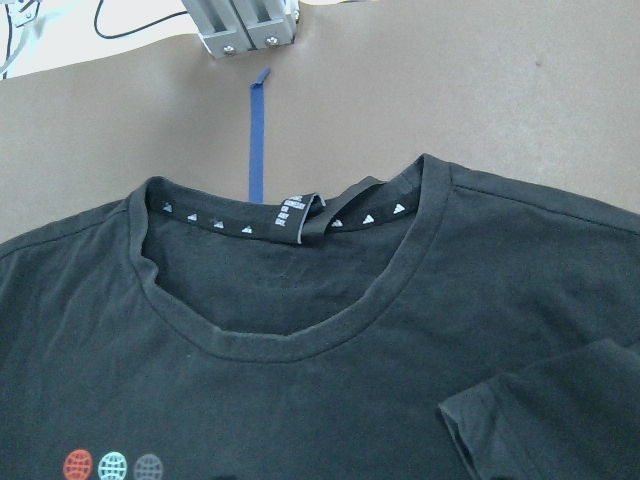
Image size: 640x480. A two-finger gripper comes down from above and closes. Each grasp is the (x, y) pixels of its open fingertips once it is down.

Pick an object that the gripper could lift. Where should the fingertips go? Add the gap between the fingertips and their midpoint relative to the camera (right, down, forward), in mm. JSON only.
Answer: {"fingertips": [[317, 182], [331, 255]], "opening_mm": 50, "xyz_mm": [2, -13, 282]}

